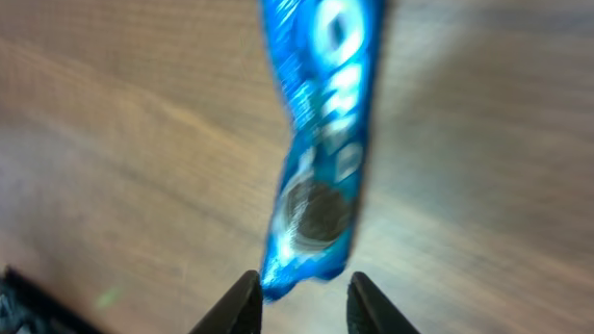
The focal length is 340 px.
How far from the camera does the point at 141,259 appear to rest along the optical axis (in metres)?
0.331

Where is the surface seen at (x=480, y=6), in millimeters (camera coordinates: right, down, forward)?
(75, -65, 135)

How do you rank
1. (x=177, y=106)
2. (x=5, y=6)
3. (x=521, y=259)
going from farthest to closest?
(x=5, y=6)
(x=177, y=106)
(x=521, y=259)

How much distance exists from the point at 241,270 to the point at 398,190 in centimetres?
15.0

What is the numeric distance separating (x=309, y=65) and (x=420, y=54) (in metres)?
0.052

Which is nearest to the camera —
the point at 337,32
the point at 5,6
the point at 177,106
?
the point at 337,32

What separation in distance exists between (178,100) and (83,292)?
0.346m

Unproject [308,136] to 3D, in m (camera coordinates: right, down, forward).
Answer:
(0.005, -0.014, 0.158)

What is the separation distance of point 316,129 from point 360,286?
0.087 meters

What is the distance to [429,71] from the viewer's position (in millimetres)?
153

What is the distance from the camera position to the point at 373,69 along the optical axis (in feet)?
0.526

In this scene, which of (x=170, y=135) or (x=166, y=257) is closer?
(x=170, y=135)

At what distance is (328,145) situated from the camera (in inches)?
6.18

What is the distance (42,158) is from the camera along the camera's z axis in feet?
1.102

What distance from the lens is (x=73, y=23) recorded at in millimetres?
239

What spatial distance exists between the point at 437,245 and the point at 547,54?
107 millimetres

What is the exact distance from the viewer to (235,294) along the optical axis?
77 millimetres

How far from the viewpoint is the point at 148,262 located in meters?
0.329

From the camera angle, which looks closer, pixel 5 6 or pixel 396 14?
pixel 396 14

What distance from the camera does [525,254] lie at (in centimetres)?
16.8

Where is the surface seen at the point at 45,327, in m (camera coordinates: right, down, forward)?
(-0.331, 0.211, 0.445)

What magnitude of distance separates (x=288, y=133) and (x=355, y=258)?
0.298 feet

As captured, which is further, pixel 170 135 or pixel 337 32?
pixel 170 135
